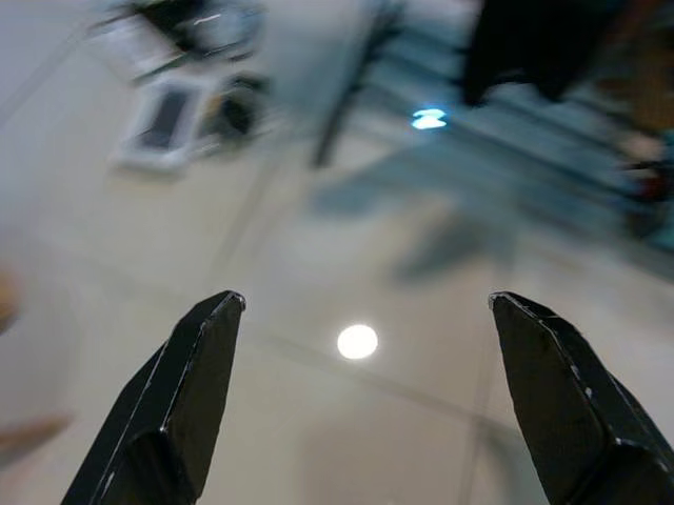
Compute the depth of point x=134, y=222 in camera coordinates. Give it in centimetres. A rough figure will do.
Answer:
82 centimetres
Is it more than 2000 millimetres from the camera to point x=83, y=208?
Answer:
no
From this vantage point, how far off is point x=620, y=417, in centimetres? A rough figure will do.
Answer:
7 centimetres
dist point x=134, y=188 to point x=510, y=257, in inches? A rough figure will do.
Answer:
31 inches
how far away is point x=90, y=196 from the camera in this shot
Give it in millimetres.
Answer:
829 millimetres
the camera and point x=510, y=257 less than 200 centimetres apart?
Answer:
yes
